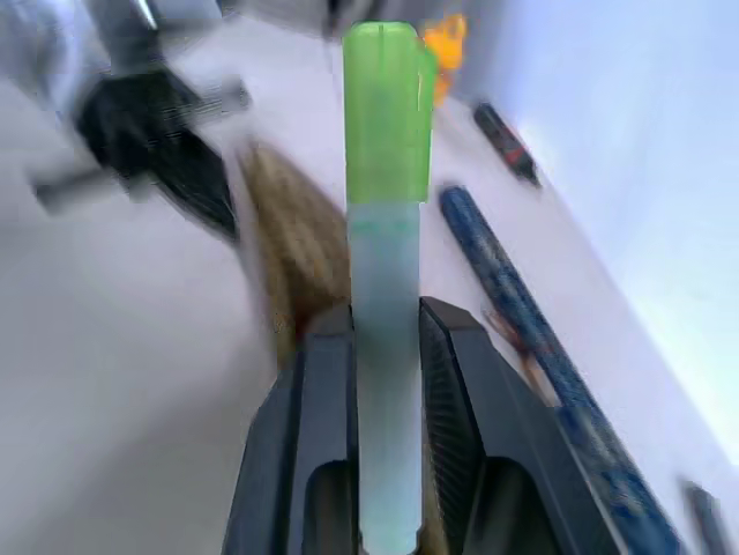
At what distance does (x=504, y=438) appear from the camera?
6.1 centimetres

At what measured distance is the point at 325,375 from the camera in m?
0.069

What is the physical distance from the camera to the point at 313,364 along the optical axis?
0.070 metres

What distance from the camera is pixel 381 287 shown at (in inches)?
3.77

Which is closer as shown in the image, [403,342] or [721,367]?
[403,342]

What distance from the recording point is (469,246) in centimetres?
47.2

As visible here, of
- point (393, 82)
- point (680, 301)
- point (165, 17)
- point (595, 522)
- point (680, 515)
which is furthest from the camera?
point (680, 301)

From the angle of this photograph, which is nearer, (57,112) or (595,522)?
(595,522)

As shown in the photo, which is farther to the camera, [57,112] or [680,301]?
[680,301]

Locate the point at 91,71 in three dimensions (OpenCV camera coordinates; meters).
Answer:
(-0.120, -0.091, 0.199)

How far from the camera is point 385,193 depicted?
91 mm

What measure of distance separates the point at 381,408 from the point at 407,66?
2.80 inches

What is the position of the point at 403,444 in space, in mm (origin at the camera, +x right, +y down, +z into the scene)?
(9, 39, 105)

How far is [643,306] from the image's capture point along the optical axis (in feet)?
1.978

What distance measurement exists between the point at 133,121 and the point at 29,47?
0.186 ft

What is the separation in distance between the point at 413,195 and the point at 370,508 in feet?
0.244

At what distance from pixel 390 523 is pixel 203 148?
0.190 metres

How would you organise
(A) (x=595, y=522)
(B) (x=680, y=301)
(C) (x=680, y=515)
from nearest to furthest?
1. (A) (x=595, y=522)
2. (C) (x=680, y=515)
3. (B) (x=680, y=301)

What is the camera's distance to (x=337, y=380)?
6.7 centimetres

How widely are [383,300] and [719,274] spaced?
0.605 meters

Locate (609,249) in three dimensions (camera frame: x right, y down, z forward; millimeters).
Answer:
(352, -41, 650)

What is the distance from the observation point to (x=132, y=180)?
0.221 metres

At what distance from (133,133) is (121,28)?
43mm
